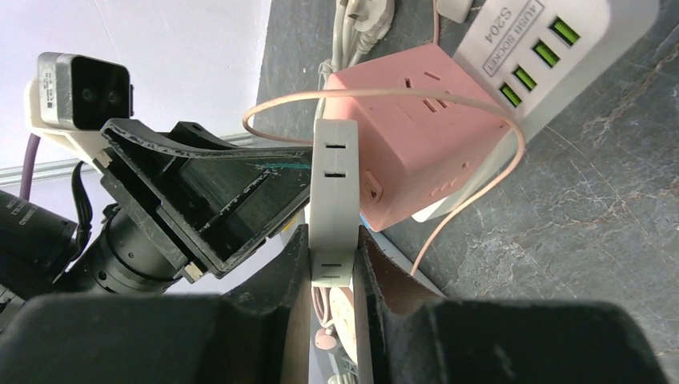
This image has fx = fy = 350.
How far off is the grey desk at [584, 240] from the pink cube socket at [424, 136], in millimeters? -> ~101 mm
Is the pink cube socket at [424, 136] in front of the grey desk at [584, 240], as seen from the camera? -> yep
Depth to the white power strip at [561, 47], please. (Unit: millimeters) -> Somewhere near 128 mm.
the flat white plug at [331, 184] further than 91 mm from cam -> yep
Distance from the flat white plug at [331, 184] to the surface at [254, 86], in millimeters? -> Around 702 mm.
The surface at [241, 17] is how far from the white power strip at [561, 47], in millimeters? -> Best guess: 556 mm.
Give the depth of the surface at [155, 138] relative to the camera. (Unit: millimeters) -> Around 177 mm.
